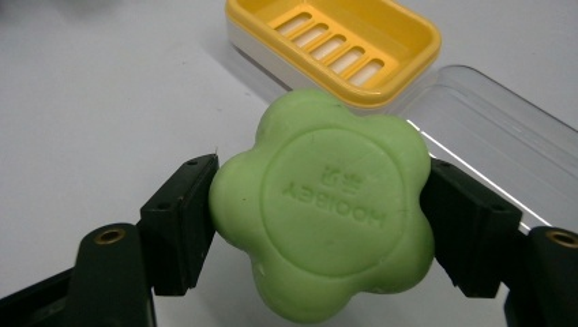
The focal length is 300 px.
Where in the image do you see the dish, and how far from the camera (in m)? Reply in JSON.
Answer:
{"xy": [341, 47], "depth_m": 0.217}

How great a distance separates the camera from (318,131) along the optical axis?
0.073 metres

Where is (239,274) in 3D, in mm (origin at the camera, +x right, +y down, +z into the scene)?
(-24, 54, 144)

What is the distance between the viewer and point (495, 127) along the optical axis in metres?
0.200

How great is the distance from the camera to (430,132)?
0.635 ft

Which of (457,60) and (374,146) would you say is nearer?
(374,146)

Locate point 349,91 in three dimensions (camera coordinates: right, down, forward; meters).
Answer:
(0.033, -0.039, 0.161)

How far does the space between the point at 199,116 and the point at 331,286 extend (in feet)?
0.483

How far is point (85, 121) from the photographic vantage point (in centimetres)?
17.9

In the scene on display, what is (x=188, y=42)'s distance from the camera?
21.9cm

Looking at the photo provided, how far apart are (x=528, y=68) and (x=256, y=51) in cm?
21.6

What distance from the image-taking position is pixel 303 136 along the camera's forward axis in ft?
0.237

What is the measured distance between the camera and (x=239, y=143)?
180mm

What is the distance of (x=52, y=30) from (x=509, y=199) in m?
0.327

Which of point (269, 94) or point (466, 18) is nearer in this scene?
point (269, 94)

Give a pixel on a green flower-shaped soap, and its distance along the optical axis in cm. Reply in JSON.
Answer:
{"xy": [321, 205], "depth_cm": 7.2}

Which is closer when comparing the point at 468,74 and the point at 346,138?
the point at 346,138

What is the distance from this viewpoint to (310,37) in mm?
222

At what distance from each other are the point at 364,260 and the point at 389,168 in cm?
2.3
